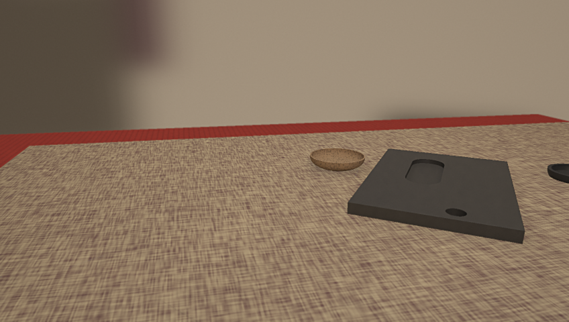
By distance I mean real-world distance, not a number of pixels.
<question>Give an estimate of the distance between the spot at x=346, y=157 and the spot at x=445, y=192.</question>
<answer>6 inches</answer>
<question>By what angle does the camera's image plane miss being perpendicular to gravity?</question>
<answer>73°</answer>
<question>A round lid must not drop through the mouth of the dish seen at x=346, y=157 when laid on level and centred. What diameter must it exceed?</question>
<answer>2 inches</answer>
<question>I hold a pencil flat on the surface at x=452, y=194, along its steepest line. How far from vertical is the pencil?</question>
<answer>90°</answer>
